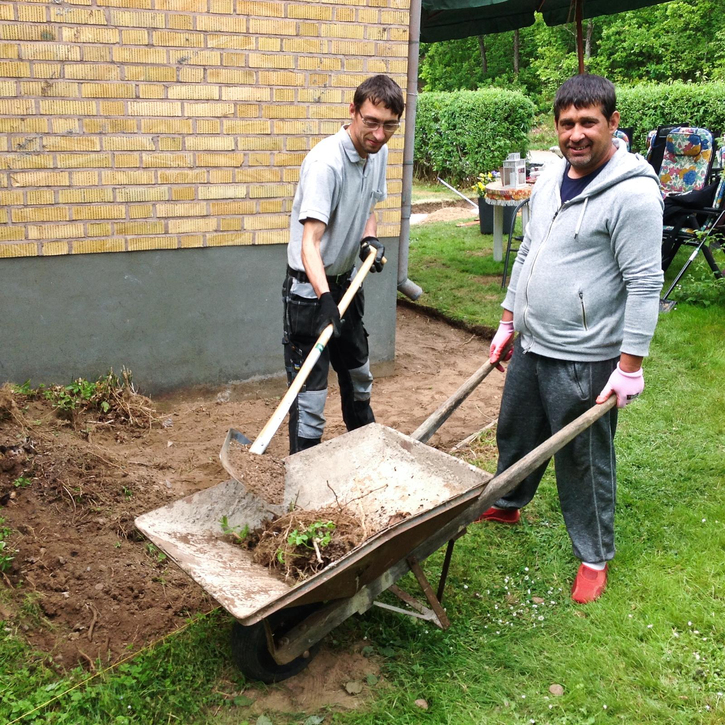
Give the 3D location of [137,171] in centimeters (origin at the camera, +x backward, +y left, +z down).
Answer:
(-483, 145, -124)

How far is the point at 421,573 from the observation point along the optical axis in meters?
2.89

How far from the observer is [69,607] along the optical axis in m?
3.11

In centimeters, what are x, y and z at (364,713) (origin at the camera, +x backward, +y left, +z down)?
(-271, -1, 127)

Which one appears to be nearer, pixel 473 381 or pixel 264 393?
pixel 473 381

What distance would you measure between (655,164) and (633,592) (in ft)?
24.3

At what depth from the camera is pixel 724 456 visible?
4469 millimetres

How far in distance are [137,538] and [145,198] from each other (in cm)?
233

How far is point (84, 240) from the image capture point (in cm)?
481

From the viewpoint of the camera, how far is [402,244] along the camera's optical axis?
5.93 m

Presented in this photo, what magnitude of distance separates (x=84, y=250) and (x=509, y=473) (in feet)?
10.6

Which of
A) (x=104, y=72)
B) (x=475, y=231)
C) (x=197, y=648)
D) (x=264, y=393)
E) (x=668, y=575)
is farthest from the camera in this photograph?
(x=475, y=231)

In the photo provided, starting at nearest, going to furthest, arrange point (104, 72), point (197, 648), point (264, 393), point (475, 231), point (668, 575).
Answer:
point (197, 648) → point (668, 575) → point (104, 72) → point (264, 393) → point (475, 231)

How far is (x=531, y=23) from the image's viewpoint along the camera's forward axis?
9328mm

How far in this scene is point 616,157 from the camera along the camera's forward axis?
2936 millimetres

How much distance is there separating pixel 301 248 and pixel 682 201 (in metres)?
5.69

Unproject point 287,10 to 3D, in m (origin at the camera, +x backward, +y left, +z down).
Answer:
(-4.96, 0.50, -2.34)

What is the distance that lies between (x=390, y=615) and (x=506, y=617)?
503 mm

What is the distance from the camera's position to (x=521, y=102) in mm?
16688

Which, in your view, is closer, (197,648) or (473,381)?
(197,648)

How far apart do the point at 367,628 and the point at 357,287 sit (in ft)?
5.10

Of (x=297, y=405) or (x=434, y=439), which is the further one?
(x=434, y=439)

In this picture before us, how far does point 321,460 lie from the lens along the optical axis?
3119mm
